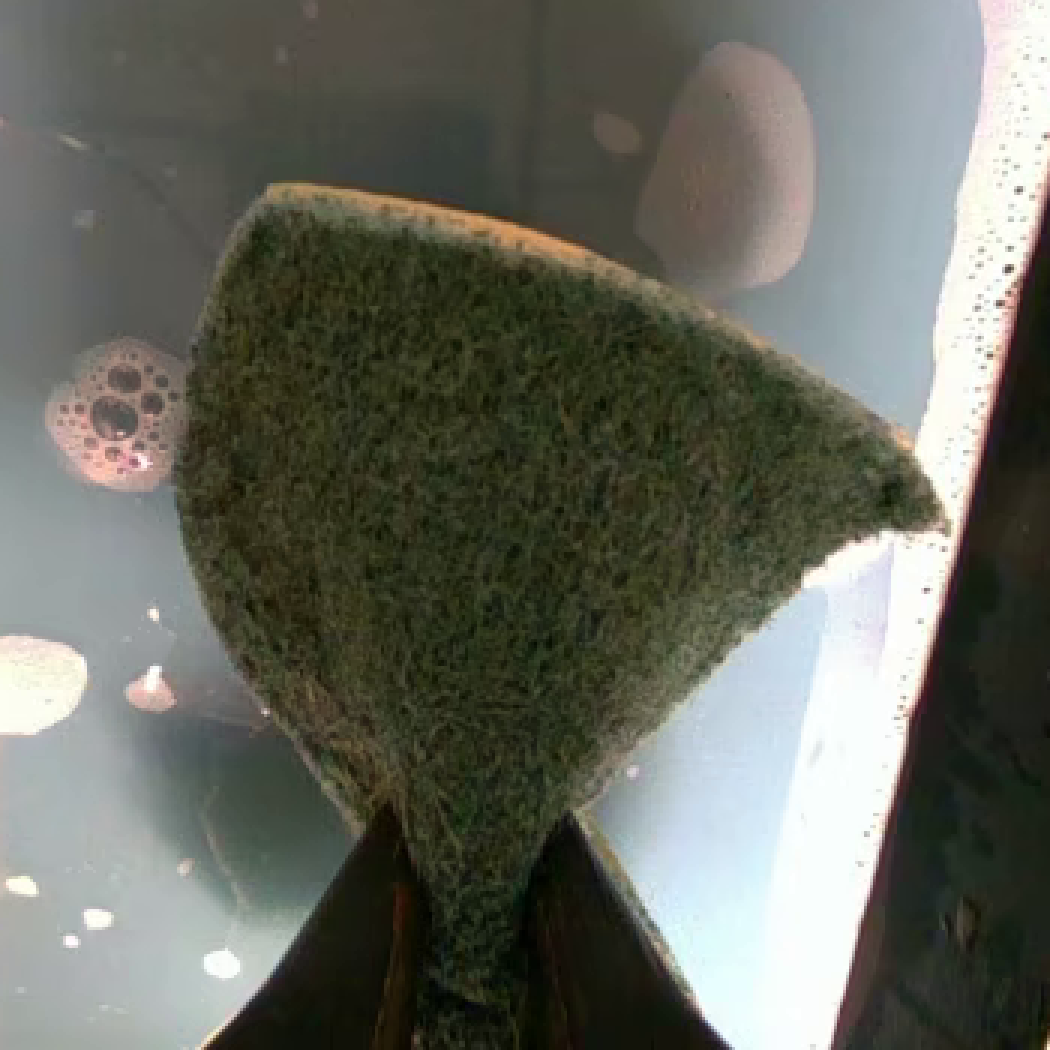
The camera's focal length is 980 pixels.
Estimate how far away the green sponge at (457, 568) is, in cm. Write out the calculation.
True size ~ 5.3 cm
Edge pixels: (197, 349), (649, 729)
Apparent size = sqrt((649 - 197)**2 + (729 - 349)**2) = 591 px
Depth = focal length * true size / apparent size = 980 * 5.3 / 591 = 8.8 cm
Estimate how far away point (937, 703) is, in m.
0.136
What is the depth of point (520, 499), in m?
0.081
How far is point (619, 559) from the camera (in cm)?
8.1
